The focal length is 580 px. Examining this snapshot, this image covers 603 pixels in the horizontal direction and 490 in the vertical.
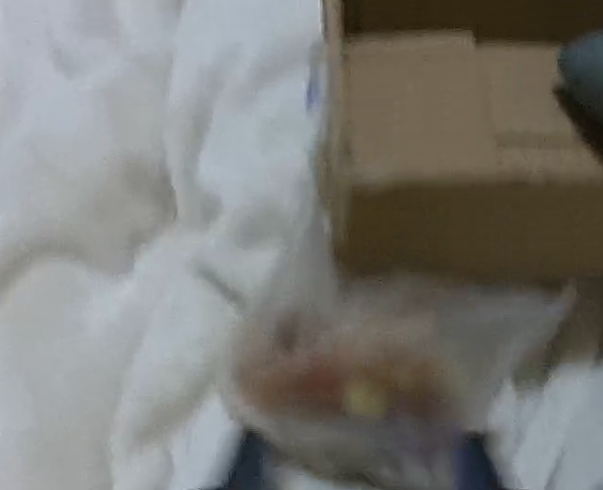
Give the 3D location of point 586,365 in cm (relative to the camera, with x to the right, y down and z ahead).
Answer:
(8.5, 3.4, 15.4)

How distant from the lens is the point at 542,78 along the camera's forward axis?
0.661 ft

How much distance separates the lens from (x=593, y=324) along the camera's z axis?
6.18 inches

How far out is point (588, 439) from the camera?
144 mm

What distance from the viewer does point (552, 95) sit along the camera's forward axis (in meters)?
0.197

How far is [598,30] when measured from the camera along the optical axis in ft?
0.635

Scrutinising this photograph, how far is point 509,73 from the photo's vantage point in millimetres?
205

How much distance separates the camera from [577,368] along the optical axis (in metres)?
0.154

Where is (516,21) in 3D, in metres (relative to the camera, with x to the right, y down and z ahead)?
(0.080, -0.090, 0.201)

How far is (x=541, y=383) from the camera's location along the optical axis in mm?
153
